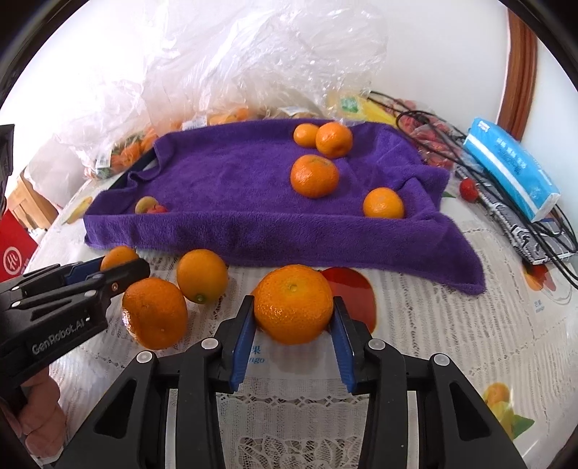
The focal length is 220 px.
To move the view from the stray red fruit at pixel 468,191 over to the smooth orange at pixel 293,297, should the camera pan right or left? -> left
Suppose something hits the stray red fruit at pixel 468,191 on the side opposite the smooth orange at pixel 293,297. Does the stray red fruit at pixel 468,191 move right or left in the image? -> left
